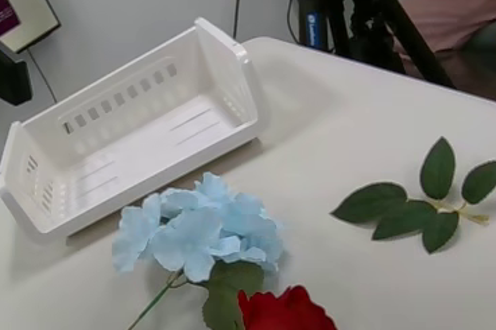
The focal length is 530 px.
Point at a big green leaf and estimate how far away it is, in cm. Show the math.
Pixel: (436, 177)
Opposite edges: (432, 197), (444, 137)
Apparent size = sqrt((444 - 432)**2 + (197 - 137)**2) = 61 px
Actual size ~ 5.8 cm
Distance from the camera = focal length * actual size / apparent size = 530 * 5.8 / 61 = 50.4 cm
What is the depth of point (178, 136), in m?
0.84
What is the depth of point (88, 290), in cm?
63.5
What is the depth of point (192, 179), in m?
0.72
